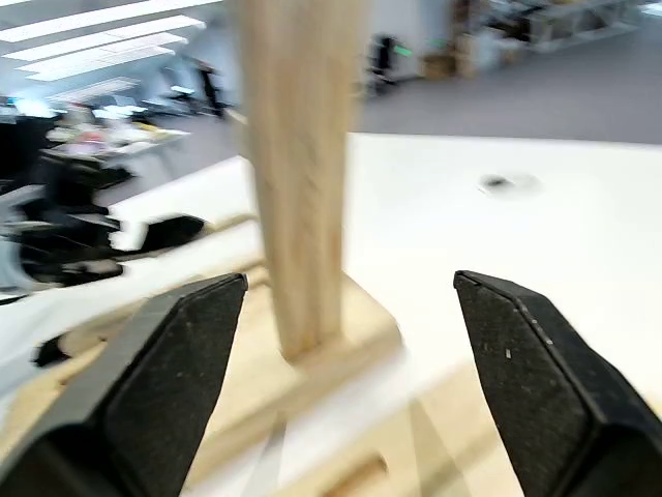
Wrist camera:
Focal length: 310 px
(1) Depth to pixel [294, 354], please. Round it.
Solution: 19 centimetres
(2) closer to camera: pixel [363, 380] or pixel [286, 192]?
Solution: Pixel [286, 192]
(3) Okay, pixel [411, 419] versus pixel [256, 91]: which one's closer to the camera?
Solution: Pixel [256, 91]
